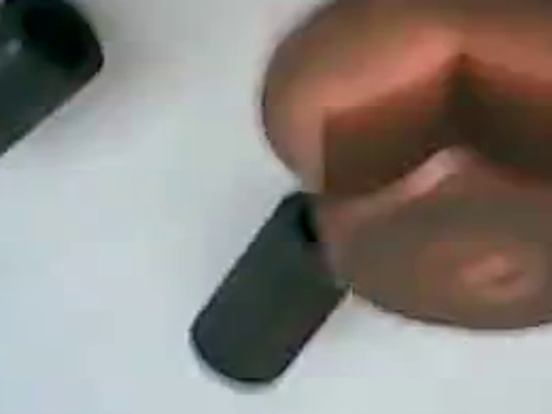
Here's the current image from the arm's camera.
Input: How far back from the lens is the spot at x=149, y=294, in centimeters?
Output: 29.1
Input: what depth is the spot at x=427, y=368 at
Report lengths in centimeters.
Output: 28.3
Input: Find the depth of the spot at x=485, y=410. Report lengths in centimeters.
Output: 28.9
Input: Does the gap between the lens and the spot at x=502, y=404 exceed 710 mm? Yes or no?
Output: no
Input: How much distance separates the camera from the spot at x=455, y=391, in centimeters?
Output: 28.6
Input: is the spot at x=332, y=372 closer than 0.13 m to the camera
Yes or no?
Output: no
